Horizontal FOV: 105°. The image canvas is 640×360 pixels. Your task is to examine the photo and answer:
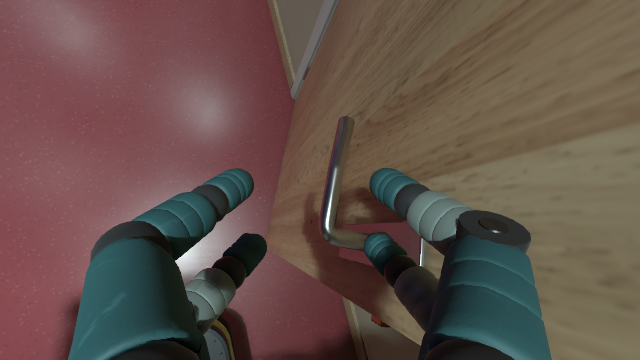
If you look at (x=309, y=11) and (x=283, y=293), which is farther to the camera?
(x=283, y=293)

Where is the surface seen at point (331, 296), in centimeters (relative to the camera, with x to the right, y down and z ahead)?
(5.7, 57.3, 122.4)

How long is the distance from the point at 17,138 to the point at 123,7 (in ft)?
2.401

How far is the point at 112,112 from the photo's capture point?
1084 millimetres

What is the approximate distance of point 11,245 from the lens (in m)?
0.905

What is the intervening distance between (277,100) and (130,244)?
135.7 centimetres

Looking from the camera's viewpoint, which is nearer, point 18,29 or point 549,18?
point 549,18

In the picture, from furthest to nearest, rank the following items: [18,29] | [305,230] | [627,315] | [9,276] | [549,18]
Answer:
1. [18,29]
2. [9,276]
3. [305,230]
4. [549,18]
5. [627,315]

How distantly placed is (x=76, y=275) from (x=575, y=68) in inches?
54.94

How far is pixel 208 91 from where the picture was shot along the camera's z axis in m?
1.228

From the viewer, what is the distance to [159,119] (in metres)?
1.136

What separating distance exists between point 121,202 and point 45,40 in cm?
76.8

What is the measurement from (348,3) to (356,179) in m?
0.542

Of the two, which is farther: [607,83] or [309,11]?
[309,11]

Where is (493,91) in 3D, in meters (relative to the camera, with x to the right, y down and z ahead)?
(0.109, -0.055, 0.156)

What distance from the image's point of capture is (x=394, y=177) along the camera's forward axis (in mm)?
107

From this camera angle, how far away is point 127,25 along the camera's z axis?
3.840 feet

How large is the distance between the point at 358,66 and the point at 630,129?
38.4cm

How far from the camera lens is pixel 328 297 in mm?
1219

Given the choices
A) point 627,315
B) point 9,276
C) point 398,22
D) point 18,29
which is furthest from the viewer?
point 18,29

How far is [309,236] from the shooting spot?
475 mm

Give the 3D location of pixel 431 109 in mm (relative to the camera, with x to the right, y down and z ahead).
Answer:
(94, -60, 211)

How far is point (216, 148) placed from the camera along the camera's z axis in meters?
1.189
